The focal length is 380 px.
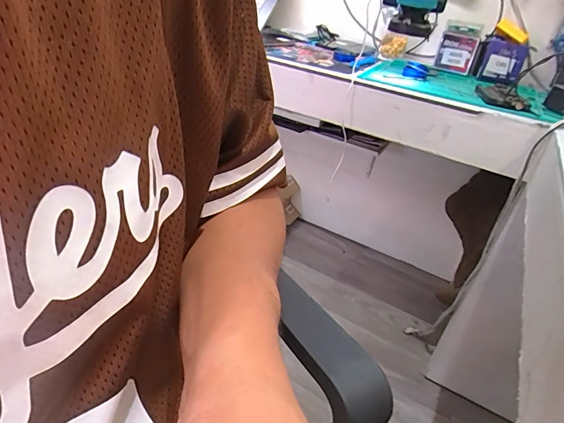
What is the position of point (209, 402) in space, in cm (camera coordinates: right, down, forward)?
(-2.5, 6.5, 12.9)

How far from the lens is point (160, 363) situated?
0.749 ft

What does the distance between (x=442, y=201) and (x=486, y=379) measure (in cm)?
58.0

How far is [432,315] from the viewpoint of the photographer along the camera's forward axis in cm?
131.5

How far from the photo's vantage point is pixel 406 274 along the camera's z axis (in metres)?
1.523

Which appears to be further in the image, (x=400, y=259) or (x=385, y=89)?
(x=400, y=259)

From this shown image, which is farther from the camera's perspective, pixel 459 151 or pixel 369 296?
pixel 369 296

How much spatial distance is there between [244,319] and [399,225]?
1449 mm

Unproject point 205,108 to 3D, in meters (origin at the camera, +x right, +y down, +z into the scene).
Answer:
(-0.044, -0.059, 0.216)

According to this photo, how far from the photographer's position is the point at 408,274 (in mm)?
1519

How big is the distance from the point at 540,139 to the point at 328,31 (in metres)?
0.705

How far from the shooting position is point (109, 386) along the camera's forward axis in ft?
0.598

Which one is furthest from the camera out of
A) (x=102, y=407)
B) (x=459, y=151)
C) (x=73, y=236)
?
(x=459, y=151)

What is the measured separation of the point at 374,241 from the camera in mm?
1608

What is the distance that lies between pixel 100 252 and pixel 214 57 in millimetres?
122

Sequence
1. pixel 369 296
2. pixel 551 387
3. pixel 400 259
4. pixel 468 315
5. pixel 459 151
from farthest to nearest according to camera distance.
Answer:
pixel 400 259, pixel 369 296, pixel 468 315, pixel 459 151, pixel 551 387

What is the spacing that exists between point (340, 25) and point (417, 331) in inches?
39.26

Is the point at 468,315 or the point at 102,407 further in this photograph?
the point at 468,315

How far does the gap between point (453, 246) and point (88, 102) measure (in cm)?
139.0

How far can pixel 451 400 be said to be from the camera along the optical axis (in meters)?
1.077

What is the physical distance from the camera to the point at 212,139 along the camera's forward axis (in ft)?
0.751

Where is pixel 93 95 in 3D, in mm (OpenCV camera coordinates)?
(-70, -43, 140)

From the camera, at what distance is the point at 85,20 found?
137 mm
